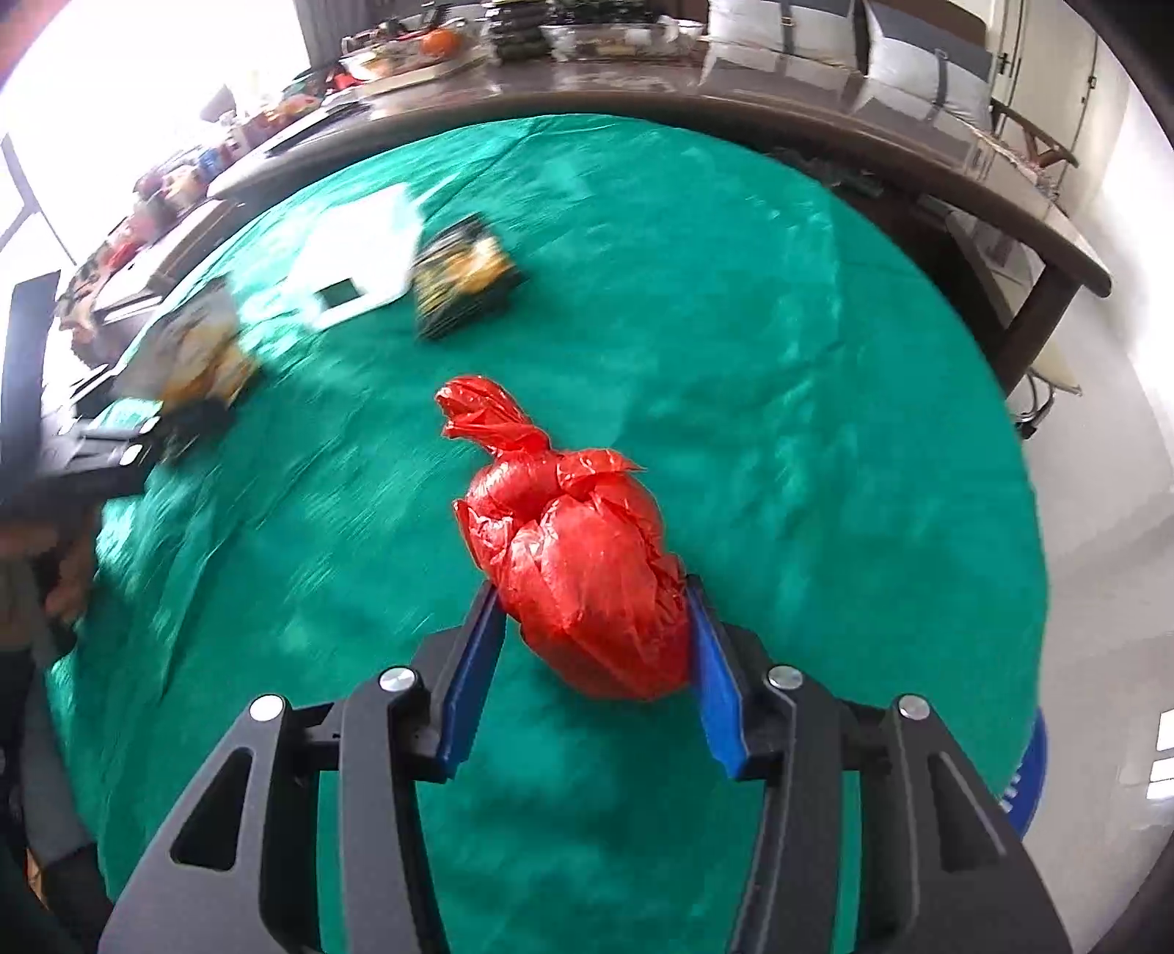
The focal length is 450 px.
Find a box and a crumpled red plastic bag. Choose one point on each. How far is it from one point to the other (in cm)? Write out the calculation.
Box: at (360, 257), depth ≈ 17.3 cm
Crumpled red plastic bag: at (580, 558), depth ≈ 9.8 cm
Offset in the image plane ≈ 16.1 cm
Depth offset = 17.3 - 9.8 = 7.5 cm
Distance = sqrt(offset in the image plane^2 + depth offset^2) = sqrt(16.1^2 + 7.5^2) = 17.8 cm
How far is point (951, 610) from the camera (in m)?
0.117
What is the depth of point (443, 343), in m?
0.185
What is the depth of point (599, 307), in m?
0.189
